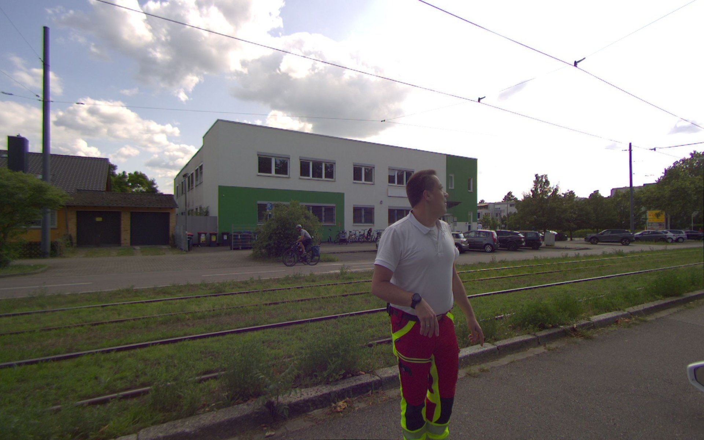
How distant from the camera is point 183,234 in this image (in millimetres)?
21892

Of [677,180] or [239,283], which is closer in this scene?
[239,283]

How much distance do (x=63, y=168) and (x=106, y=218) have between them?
8745 millimetres

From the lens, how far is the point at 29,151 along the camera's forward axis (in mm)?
29967

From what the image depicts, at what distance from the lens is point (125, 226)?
24185mm

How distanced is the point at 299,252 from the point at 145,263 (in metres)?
6.67

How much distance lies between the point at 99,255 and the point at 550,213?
144ft

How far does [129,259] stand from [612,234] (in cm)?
4193

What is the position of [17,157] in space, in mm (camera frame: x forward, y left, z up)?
(25656, 23982, 4474)

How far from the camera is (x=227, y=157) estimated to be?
27.6 meters

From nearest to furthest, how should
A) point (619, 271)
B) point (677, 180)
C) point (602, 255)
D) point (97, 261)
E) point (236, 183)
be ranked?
1. point (619, 271)
2. point (97, 261)
3. point (602, 255)
4. point (236, 183)
5. point (677, 180)

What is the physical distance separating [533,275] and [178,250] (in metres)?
18.9

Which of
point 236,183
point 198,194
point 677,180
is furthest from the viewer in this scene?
point 677,180

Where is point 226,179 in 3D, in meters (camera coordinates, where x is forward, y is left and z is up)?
(27.56, 9.77, 3.15)

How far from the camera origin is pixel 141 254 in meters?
18.9

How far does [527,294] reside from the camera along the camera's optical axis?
302 inches

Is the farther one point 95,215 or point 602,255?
point 95,215

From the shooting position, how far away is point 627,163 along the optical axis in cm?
4224

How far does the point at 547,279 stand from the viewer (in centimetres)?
990

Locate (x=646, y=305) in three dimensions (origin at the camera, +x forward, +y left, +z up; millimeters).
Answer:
(6449, -5218, -1430)

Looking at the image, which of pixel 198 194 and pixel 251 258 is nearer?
pixel 251 258

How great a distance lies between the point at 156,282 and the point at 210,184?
68.0ft

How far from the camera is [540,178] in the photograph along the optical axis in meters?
46.3
